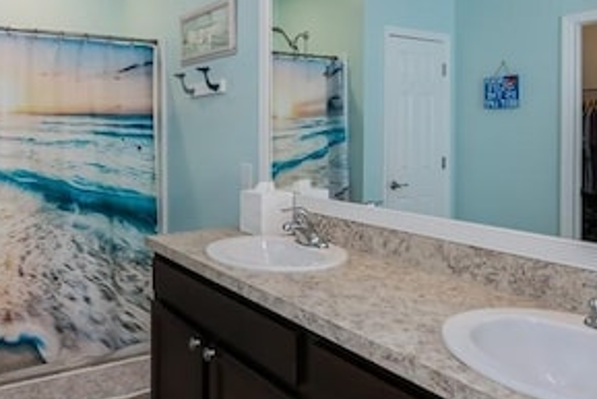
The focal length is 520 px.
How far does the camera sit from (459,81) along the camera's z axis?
1591 millimetres

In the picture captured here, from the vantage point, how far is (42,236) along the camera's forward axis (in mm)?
2556

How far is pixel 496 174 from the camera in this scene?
4.98ft

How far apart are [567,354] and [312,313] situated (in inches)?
18.8

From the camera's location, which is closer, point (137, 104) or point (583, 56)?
point (583, 56)

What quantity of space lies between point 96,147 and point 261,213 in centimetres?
124

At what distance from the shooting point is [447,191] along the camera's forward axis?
1616 mm

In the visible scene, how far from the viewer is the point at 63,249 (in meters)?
2.64

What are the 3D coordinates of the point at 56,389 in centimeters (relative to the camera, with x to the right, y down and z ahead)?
(-118, 91, 246)

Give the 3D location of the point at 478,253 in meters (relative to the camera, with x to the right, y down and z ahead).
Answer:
(0.44, 0.12, 1.52)

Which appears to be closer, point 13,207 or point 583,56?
point 583,56

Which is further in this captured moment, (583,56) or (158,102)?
(158,102)

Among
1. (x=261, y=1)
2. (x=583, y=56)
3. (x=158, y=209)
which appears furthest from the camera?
(x=158, y=209)

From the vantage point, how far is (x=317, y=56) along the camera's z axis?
1948 millimetres

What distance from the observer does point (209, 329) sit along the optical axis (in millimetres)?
1583

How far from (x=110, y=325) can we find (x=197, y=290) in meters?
1.47

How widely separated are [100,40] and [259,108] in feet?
3.78

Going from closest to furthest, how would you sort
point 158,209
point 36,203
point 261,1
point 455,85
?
1. point 455,85
2. point 261,1
3. point 36,203
4. point 158,209

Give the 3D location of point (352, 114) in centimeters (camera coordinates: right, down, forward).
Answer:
(16, -30, 186)

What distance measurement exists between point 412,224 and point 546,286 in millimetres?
392

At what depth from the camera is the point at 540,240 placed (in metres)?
1.40

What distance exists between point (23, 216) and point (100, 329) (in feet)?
2.49

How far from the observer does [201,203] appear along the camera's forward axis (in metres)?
2.69
